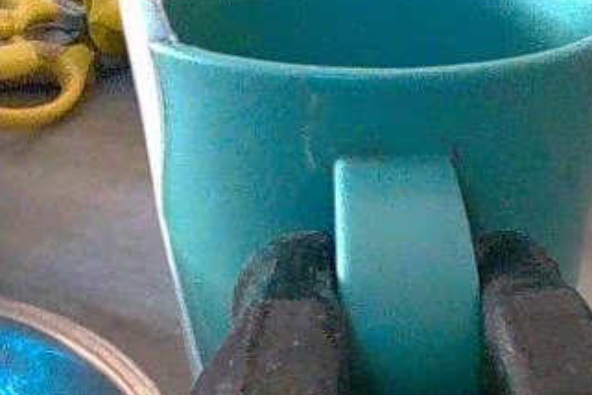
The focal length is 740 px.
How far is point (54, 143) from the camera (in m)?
0.283
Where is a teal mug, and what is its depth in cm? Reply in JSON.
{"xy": [408, 111], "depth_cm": 9.1}
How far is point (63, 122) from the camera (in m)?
0.298
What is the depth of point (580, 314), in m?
0.071
